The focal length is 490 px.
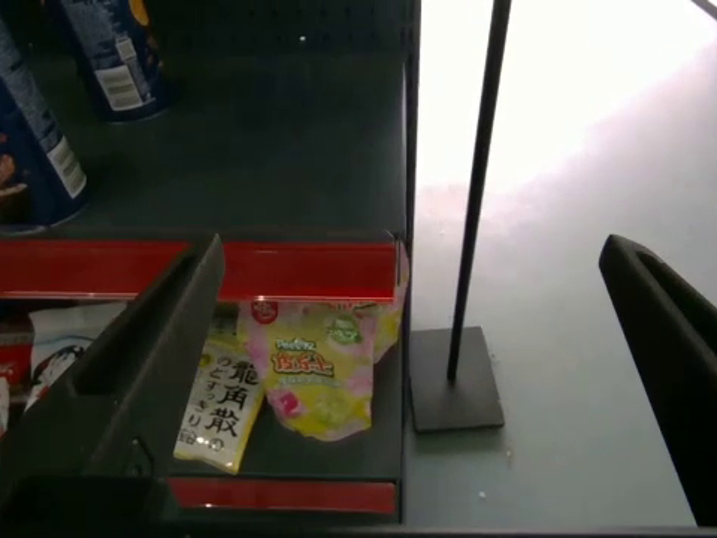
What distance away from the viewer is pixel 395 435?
0.638 metres

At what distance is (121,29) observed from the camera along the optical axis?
1.239ft

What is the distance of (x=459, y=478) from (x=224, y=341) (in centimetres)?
71.2

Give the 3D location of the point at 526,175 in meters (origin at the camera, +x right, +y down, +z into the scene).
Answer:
(0.637, -0.353, 1.840)

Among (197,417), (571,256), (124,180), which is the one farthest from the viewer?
(571,256)

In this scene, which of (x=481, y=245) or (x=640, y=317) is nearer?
(x=640, y=317)

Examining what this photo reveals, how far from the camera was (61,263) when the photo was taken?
0.321m

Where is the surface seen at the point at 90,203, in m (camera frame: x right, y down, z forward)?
(-0.182, -0.044, 0.339)

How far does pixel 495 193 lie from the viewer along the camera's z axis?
1773 mm

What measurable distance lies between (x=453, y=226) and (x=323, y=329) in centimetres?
118.8

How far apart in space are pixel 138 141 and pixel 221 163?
0.084m

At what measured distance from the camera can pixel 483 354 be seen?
1.260 metres

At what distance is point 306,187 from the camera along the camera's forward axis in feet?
1.111

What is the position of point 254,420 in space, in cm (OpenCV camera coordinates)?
(-13.7, 20.2, 65.6)

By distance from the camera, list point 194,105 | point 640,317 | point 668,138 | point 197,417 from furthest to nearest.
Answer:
point 668,138, point 197,417, point 194,105, point 640,317

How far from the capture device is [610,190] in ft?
5.843

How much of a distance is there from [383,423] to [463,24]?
2.516 metres

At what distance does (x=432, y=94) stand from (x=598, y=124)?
715 millimetres

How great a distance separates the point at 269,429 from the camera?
653 millimetres

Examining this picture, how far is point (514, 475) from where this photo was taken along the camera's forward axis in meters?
1.138

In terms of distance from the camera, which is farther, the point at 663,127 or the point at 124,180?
the point at 663,127

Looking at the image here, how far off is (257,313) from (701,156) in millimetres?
2033

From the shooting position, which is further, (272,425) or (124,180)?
(272,425)
